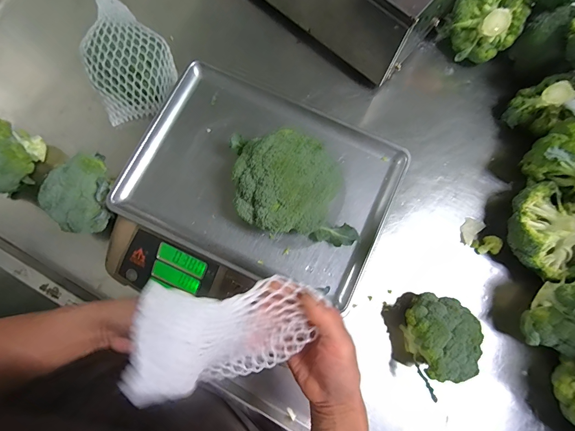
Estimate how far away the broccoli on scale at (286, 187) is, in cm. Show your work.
Opposite edges: (232, 179), (342, 179)
Actual span ≈ 13.0 cm
Apparent span = 342 − 232 = 110 px
Focal length ≈ 320 px
Distance from the camera = focal length × actual span / apparent span = 320 × 13.0 / 110 = 37.8 cm
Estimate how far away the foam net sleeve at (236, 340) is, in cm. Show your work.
Opposite edges: (132, 344), (316, 335)
Actual span ≈ 16.2 cm
Apparent span = √((316 − 132)² + (344 − 335)²) = 184 px
Distance from the camera = focal length × actual span / apparent span = 320 × 16.2 / 184 = 28.2 cm
